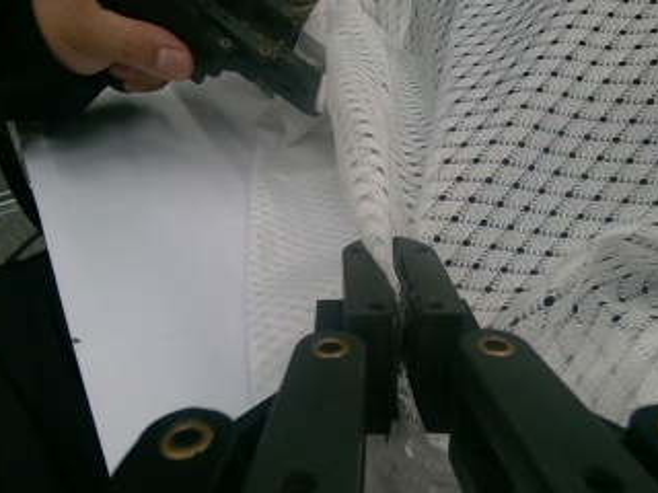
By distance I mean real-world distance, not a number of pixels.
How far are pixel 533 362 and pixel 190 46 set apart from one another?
0.751 ft

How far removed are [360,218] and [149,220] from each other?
0.588 feet

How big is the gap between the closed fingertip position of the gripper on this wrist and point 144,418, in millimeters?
132

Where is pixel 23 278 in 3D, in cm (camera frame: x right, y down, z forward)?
(-22.3, 2.3, 33.4)

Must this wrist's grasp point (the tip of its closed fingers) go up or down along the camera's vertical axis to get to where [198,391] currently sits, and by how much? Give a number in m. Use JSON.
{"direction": "down", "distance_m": 0.056}

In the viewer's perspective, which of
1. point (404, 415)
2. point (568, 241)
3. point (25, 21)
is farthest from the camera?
point (25, 21)

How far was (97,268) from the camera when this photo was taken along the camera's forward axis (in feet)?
0.767

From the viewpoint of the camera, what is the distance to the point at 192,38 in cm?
22.8

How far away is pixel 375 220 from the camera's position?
11.3 centimetres

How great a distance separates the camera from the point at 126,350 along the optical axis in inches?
8.07

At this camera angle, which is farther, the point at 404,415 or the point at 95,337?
the point at 95,337

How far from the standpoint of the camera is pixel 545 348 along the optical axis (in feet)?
0.518

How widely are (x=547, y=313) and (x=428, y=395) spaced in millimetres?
101

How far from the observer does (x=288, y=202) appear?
268 millimetres

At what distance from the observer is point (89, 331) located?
21.0 centimetres

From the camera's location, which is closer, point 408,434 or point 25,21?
point 408,434

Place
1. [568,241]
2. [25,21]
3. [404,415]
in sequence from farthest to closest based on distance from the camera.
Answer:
[25,21] → [568,241] → [404,415]

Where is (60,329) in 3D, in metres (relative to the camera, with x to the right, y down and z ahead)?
(-0.180, 0.056, 0.306)

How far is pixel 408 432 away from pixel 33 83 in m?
0.271

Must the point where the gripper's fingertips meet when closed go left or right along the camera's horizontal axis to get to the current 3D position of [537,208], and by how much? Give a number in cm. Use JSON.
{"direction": "right", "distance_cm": 6.5}

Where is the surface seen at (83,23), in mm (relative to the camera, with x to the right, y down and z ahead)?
(-119, -109, 220)

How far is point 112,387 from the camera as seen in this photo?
194 millimetres

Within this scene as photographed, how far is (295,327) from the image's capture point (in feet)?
0.675

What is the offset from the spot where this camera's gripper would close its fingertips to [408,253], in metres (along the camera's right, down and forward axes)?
(0.005, -0.005, -0.006)

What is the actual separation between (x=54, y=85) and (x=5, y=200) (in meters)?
1.135

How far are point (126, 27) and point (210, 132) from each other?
0.319 feet

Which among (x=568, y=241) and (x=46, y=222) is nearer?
(x=568, y=241)
